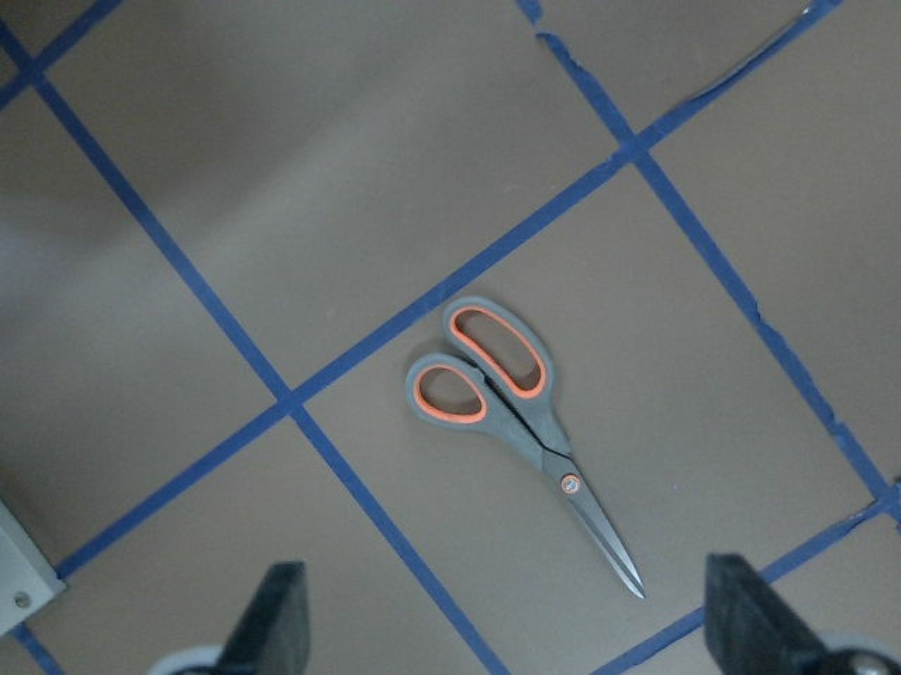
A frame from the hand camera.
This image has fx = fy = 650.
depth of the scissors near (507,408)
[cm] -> 36.3
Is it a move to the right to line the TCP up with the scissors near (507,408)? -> yep
